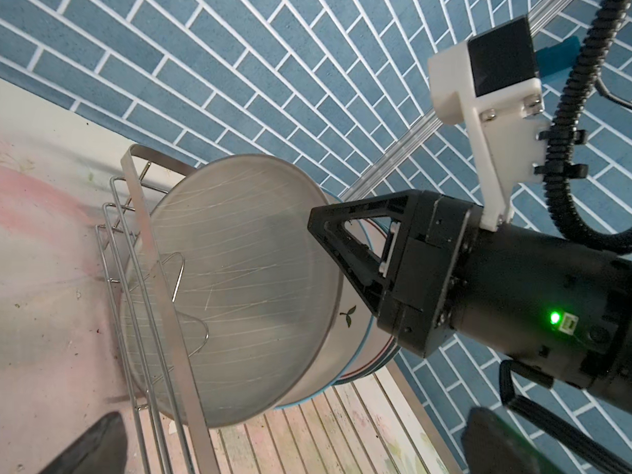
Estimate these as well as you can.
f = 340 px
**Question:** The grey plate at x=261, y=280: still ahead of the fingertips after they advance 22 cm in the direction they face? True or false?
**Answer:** False.

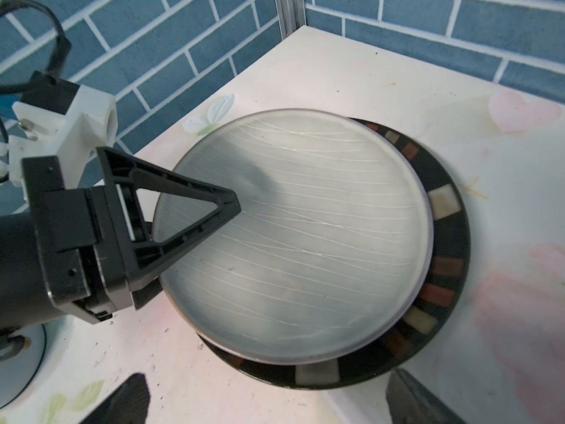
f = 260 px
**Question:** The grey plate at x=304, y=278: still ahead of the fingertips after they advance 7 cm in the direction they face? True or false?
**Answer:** True.

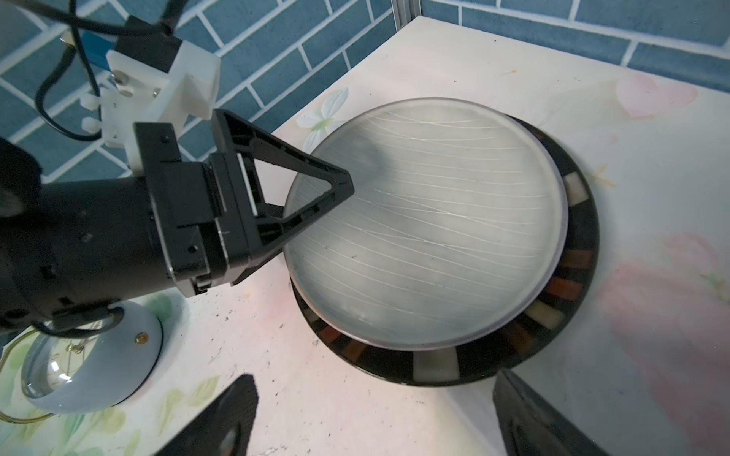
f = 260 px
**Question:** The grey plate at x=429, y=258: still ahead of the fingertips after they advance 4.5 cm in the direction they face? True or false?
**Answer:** True.

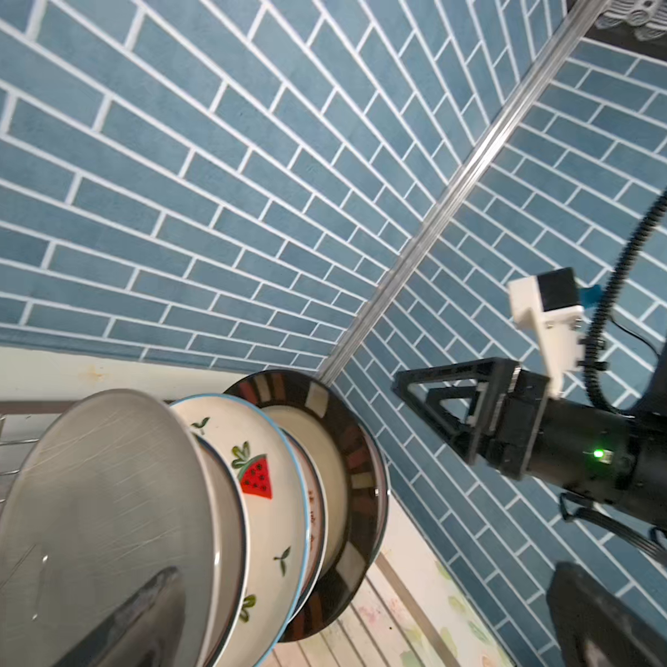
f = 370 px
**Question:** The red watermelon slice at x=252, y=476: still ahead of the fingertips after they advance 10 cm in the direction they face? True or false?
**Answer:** True.

